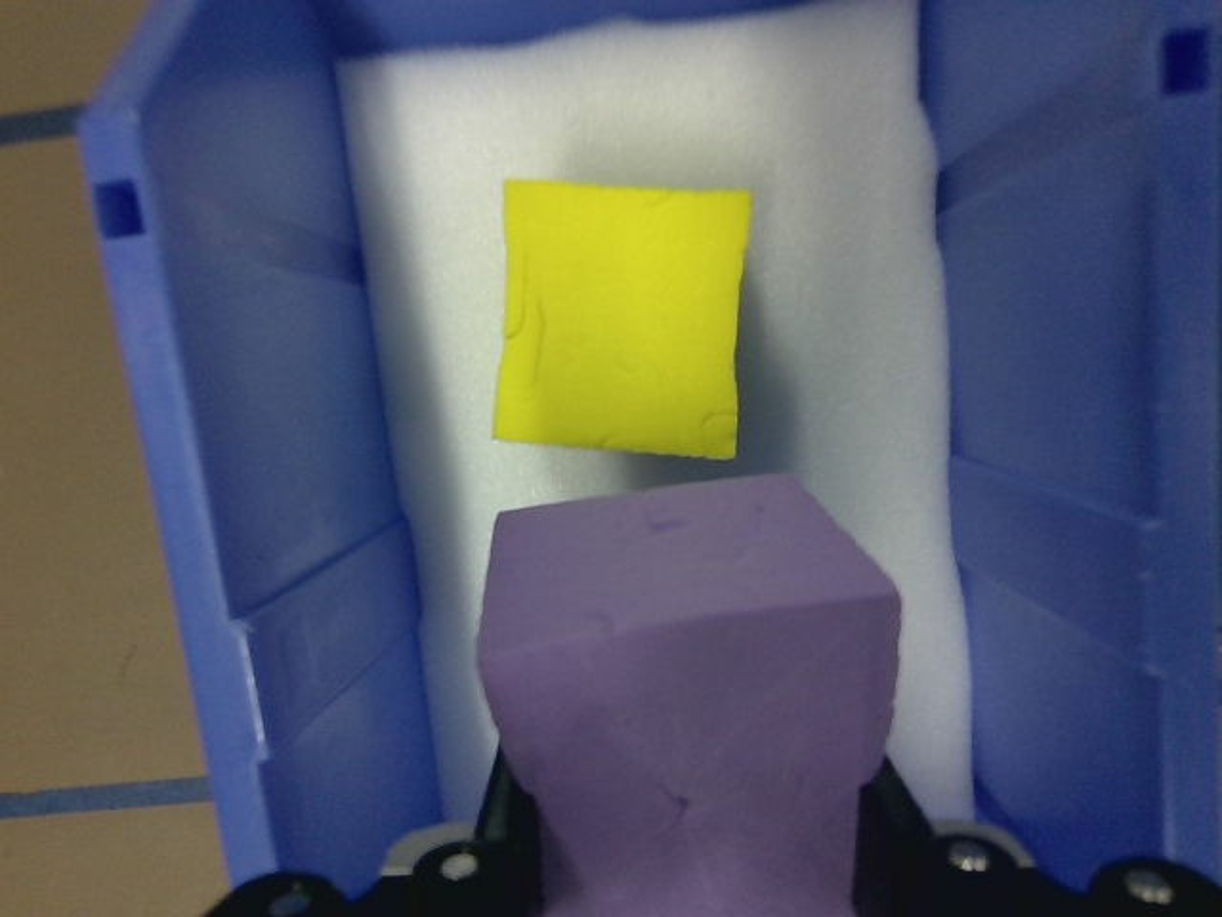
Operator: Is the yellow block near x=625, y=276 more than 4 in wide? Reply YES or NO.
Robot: NO.
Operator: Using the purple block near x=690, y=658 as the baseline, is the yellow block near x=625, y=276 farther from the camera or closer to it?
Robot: Farther.
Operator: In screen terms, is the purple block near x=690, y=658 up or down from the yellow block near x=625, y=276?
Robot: Down.
